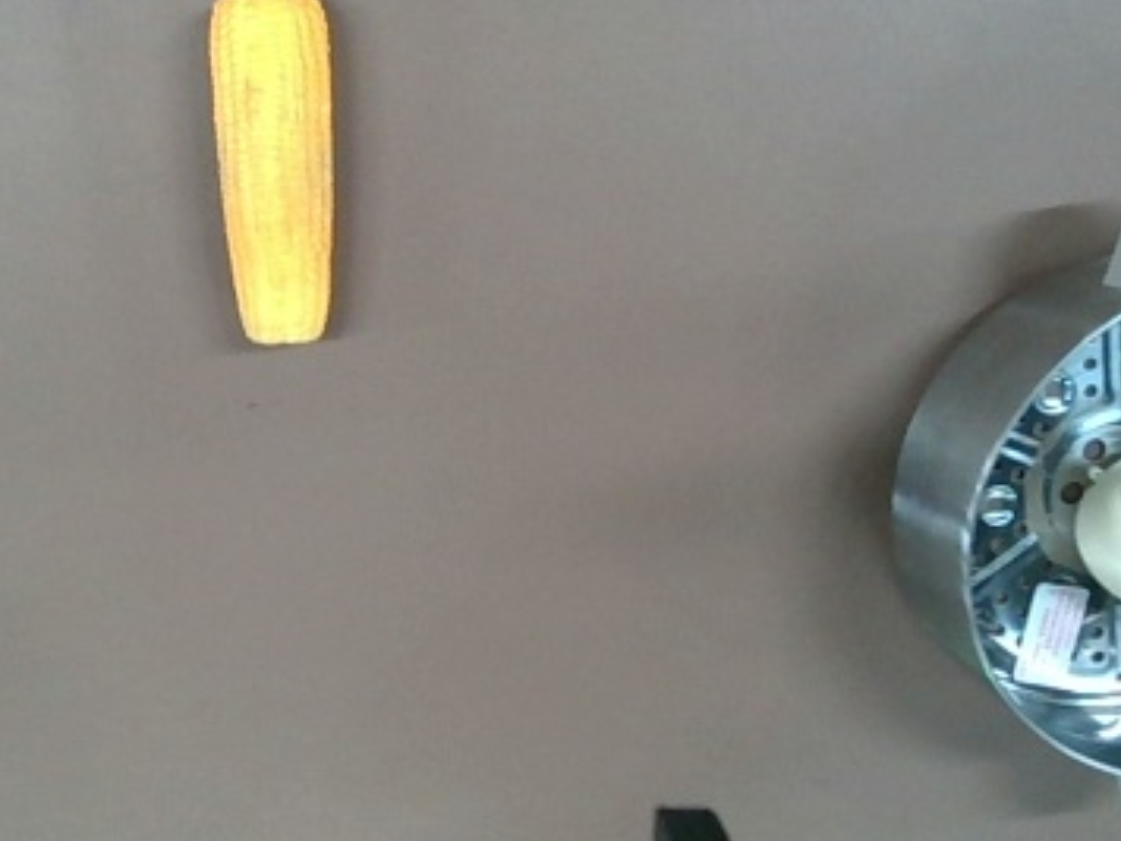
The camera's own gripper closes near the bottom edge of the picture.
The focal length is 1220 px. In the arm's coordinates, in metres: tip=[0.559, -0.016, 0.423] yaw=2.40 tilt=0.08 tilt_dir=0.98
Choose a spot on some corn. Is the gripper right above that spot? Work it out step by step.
Corn: pixel (269, 33)
Spot straight below the gripper: (343, 345)
Gap right in the image: about -0.028 m
Gap up in the image: about 0.140 m
Image right, in the arm's axes = (cos(yaw), sin(yaw)) = (cos(2.40), sin(2.40)) = (-0.737, 0.675)
Image up, in the arm's axes = (-sin(yaw), cos(yaw)) = (-0.675, -0.737)
Move = gap right * image right + gap up * image up = -0.028 * (-0.737, 0.675) + 0.140 * (-0.675, -0.737) = (-0.074, -0.122) m
Goal = tip + move = (0.559, -0.016) + (-0.074, -0.122) = (0.485, -0.138) m
Length of the move = sqrt((-0.074)^2 + (-0.122)^2) = 0.143 m
Lined up (within 0.02 m)? 0.143 >= 0.02, so no
